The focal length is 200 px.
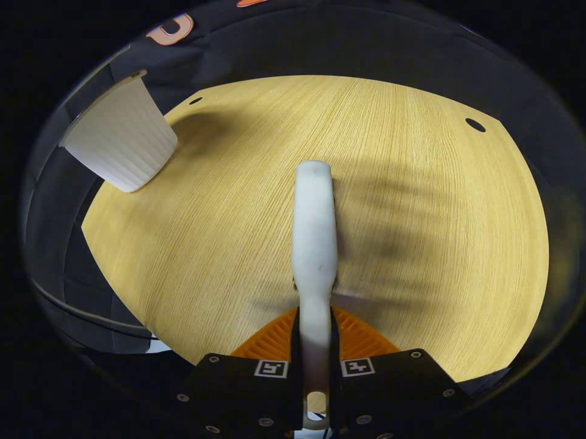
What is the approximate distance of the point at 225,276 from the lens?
17.9 cm

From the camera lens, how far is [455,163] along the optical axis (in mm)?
178

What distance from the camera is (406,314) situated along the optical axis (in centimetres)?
12.9

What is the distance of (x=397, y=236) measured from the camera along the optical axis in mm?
162

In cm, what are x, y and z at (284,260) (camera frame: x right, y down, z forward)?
(-0.8, 4.2, 17.4)

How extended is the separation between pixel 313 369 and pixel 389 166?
0.228 m

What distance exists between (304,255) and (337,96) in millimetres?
323

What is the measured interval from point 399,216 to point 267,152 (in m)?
0.182

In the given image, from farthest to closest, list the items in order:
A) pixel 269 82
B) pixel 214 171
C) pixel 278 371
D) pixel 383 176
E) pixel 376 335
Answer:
1. pixel 269 82
2. pixel 214 171
3. pixel 383 176
4. pixel 376 335
5. pixel 278 371

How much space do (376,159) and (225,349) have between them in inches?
11.30

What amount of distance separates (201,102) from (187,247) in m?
0.472

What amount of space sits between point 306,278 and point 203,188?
196mm

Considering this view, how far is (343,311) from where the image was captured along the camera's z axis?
0.388 ft

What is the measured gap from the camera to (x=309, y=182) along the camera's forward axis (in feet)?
0.526

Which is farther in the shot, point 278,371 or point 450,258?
point 450,258

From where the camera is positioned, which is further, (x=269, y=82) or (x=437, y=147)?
(x=269, y=82)

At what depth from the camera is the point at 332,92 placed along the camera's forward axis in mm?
289

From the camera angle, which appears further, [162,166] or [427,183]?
[162,166]

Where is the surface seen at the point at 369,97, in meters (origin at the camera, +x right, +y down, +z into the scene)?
(0.130, -0.248, 0.264)

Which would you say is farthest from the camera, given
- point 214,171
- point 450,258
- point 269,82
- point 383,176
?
point 269,82

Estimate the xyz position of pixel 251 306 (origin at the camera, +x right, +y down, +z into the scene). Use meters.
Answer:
(-0.040, 0.091, 0.161)

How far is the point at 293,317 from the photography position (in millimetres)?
116

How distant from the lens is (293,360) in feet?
0.247
